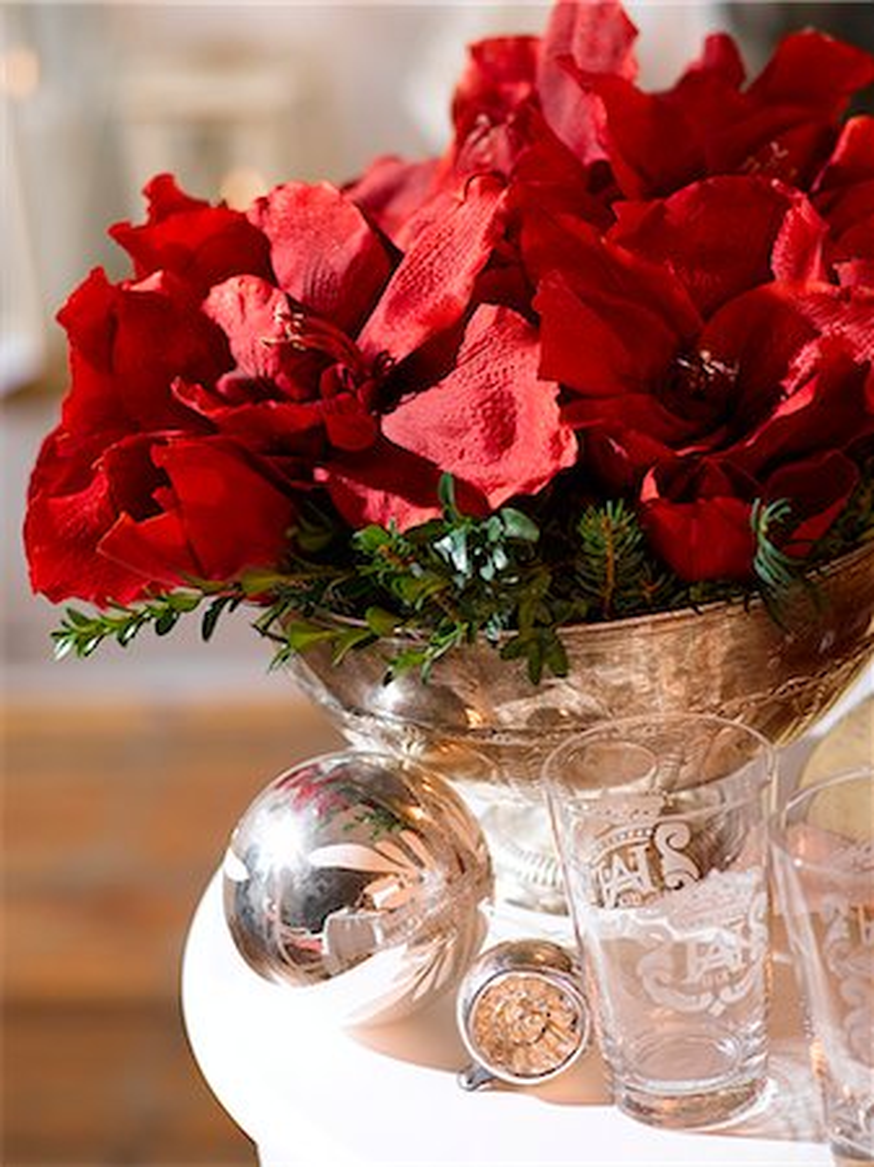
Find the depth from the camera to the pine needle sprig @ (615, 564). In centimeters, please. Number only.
92.5
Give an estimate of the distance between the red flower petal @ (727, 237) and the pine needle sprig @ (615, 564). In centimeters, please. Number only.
11.3
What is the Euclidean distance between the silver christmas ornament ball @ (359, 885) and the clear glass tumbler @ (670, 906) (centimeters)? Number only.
10.3
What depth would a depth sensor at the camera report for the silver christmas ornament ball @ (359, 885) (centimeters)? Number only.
96.3
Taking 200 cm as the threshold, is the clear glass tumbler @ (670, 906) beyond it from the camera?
no
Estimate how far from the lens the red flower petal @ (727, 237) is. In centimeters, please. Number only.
96.4
